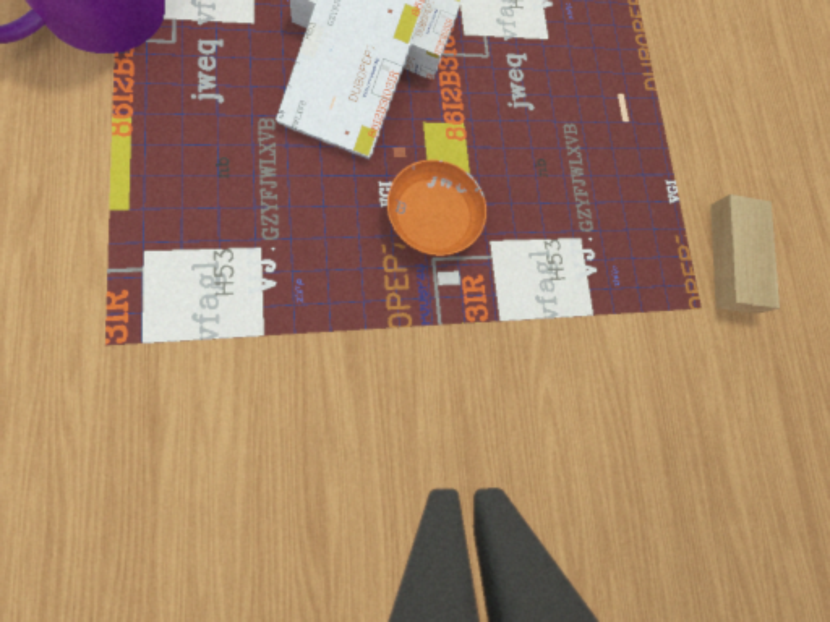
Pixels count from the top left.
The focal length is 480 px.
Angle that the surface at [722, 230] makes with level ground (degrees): 90 deg
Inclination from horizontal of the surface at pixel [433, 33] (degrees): 0 deg
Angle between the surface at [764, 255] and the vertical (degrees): 90 deg
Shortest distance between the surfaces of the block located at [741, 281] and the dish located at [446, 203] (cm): 20 cm
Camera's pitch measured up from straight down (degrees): 15 deg
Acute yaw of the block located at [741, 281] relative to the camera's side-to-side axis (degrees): 85 deg
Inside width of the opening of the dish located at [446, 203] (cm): 7 cm
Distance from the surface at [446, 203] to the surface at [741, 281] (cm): 23 cm
